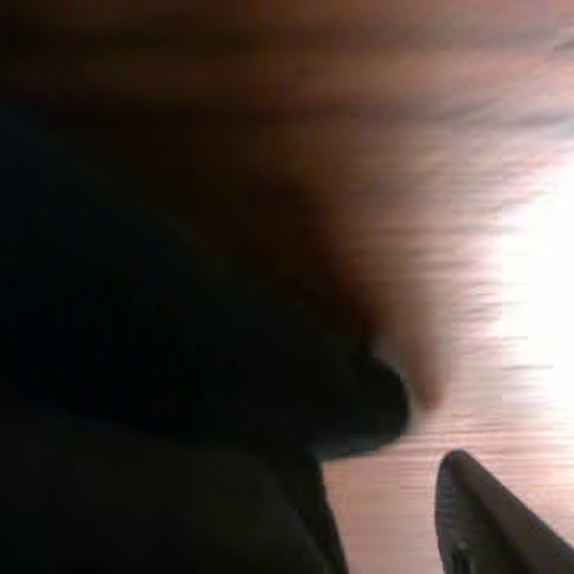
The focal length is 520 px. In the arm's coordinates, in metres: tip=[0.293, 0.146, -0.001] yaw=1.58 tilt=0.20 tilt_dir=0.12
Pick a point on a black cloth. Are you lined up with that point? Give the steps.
Black cloth: at (78, 367)
Where the gripper would land: (343, 471)
Offset right in the picture ≈ -0.036 m
Offset up in the picture ≈ 0.033 m
Picture right, in the arm's axes = (cos(yaw), sin(yaw)) = (cos(1.58), sin(1.58)) = (-0.009, 1.000)
Picture up, in the arm's axes = (-sin(yaw), cos(yaw)) = (-1.000, -0.009)
Move = offset right × picture right + offset up × picture up = -0.036 × (-0.009, 1.000) + 0.033 × (-1.000, -0.009) = (-0.033, -0.036) m
Target = tip + move = (0.293, 0.146) + (-0.033, -0.036) = (0.260, 0.110) m
Length of the move = √((-0.033)² + (-0.036)²) = 0.049 m
Lined up (within 0.02 m)? 0.049 ≥ 0.02, so no
